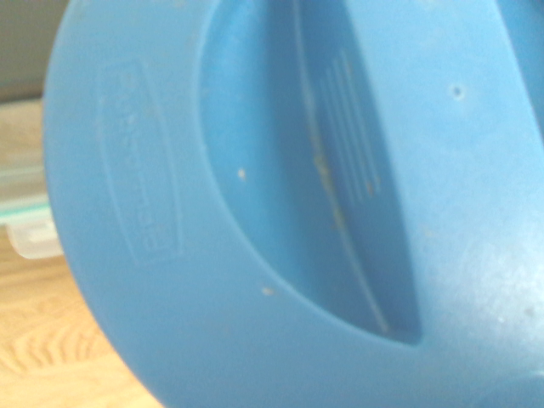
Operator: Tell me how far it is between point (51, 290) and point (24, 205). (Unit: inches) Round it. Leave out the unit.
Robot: 3
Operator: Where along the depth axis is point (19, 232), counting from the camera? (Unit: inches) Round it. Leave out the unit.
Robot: 13
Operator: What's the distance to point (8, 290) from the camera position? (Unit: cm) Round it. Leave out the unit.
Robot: 37
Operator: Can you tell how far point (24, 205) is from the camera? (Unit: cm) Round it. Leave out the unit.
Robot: 32
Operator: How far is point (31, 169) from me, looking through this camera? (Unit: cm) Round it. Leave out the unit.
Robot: 33
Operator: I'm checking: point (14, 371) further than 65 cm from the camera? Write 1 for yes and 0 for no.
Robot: 0
